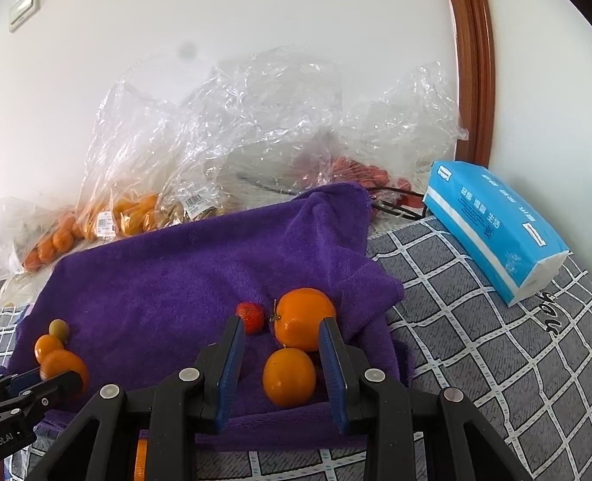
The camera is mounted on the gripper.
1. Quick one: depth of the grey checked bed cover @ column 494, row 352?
The grey checked bed cover @ column 494, row 352 appears at a camera distance of 5.4 inches.
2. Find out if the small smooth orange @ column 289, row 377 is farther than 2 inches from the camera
Yes.
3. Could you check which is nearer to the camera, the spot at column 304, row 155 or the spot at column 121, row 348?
Of the spot at column 304, row 155 and the spot at column 121, row 348, nearest the camera position is the spot at column 121, row 348.
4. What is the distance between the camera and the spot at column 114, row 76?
The spot at column 114, row 76 has a depth from the camera of 11.3 inches.
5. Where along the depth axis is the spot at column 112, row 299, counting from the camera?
In this image, the depth of the spot at column 112, row 299 is roughly 8.9 inches.
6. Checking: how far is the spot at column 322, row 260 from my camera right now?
The depth at the spot at column 322, row 260 is 8.5 inches.
